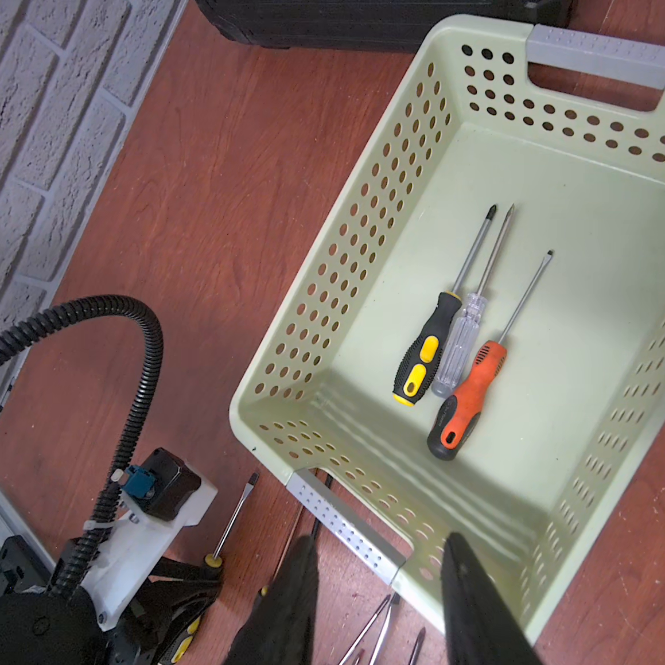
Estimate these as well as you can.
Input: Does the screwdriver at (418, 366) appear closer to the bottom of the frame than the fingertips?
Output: no
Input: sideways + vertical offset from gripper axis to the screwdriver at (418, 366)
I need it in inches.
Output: right by 0.8 in and down by 2.1 in
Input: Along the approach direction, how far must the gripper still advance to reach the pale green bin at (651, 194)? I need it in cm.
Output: 21.7 cm
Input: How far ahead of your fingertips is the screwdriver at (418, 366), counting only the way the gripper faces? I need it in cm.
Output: 17.9 cm
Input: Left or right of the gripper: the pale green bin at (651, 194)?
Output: right
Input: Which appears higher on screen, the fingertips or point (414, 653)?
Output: the fingertips
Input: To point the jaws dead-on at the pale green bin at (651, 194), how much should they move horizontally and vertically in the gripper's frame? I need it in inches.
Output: right by 7.1 in and up by 2.1 in
